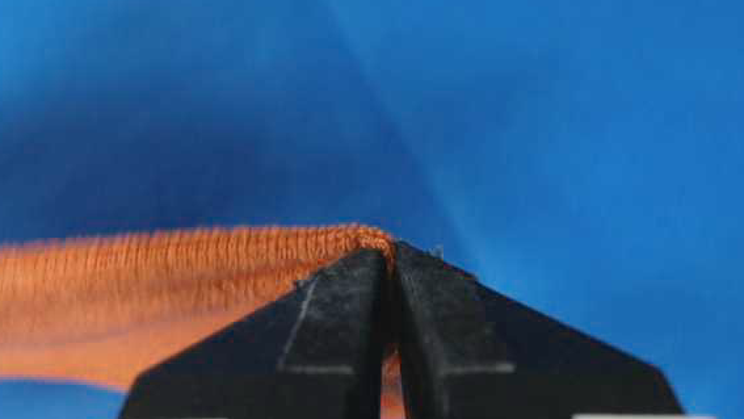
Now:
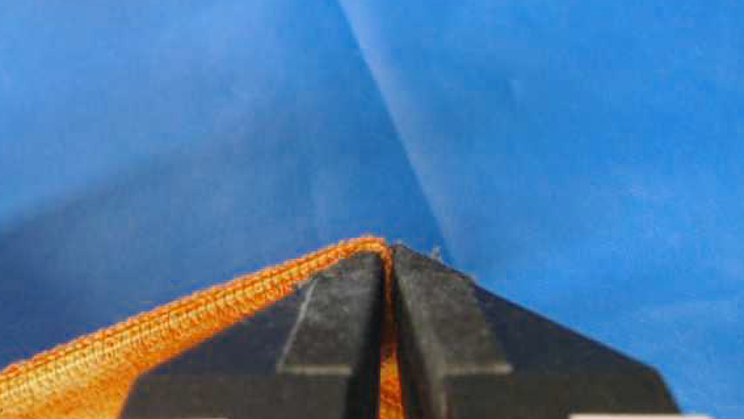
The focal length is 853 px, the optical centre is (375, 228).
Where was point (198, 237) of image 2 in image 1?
[189, 72]
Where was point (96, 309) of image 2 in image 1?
[114, 131]
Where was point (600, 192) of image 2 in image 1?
[502, 11]
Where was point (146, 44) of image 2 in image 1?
out of view
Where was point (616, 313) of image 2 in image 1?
[521, 99]
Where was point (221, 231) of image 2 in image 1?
[206, 67]
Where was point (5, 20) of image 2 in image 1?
out of view
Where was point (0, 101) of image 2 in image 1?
out of view
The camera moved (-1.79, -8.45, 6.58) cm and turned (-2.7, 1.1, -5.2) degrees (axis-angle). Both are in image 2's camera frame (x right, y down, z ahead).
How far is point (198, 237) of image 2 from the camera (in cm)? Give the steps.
Match in image 1: (189, 72)
Lens distortion: small
With the camera's turn undone = (189, 72) rotated by (2.7, -1.1, 5.2) degrees = (187, 12)
Parallax in y = 12 - 237 = -225 px
Pixels from centre = 12 - 228 = -216 px
Depth = (focal length * move down - pixels from centre * move ahead) / parallax = (853 * (-8.45) - (-216) * 6.58) / (-225) = (-7207.85 - (-1421.28)) / (-225) = -5786.57 / (-225) = 25.7 cm
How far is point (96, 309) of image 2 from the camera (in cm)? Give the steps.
Match in image 1: (114, 131)
Lens distortion: small
With the camera's turn undone = (114, 131) rotated by (2.7, -1.1, 5.2) degrees = (106, 65)
Parallax in y = 65 - 309 = -244 px
Pixels from centre = 65 - 228 = -163 px
Depth = (focal length * move down - pixels from centre * move ahead) / parallax = (853 * (-8.45) - (-163) * 6.58) / (-244) = (-7207.85 - (-1072.54)) / (-244) = -6135.31 / (-244) = 25.1 cm
